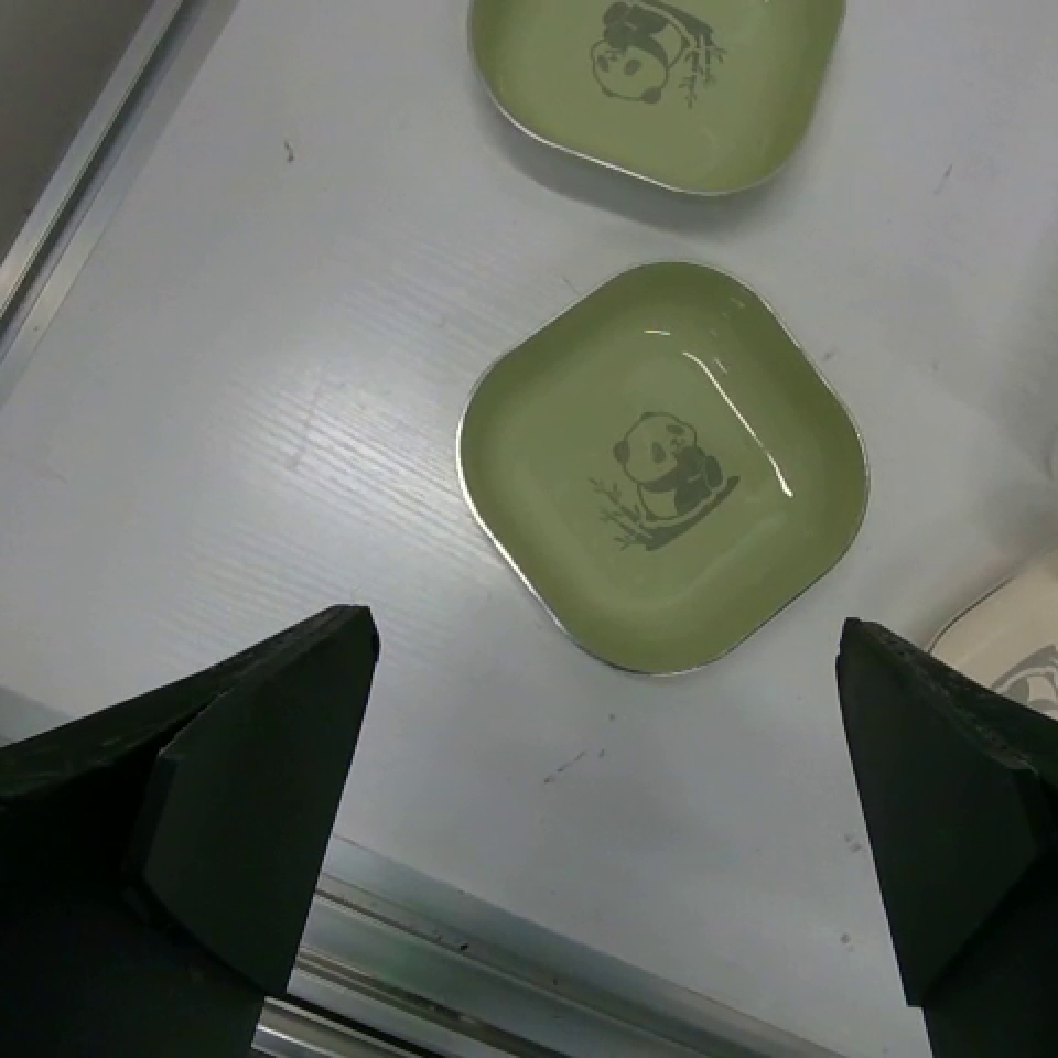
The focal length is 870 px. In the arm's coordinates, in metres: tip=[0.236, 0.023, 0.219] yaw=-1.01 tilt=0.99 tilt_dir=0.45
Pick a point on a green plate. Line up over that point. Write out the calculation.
Green plate: pixel (668, 468)
Spot straight below the gripper: (539, 626)
Offset right in the image ≈ 0.053 m
Offset up in the image ≈ 0.066 m
Image right, in the arm's axes = (cos(yaw), sin(yaw)) = (cos(-1.01), sin(-1.01)) = (0.532, -0.847)
Image up, in the arm's axes = (-sin(yaw), cos(yaw)) = (0.847, 0.532)
Move = offset right * image right + offset up * image up = 0.053 * (0.532, -0.847) + 0.066 * (0.847, 0.532) = (0.084, -0.010) m
New position = tip + move = (0.236, 0.023) + (0.084, -0.010) = (0.320, 0.013) m
Distance to move = sqrt(0.084^2 + (-0.010)^2) = 0.085 m
Already lined up (within 0.02 m)? 0.085 >= 0.02, so no
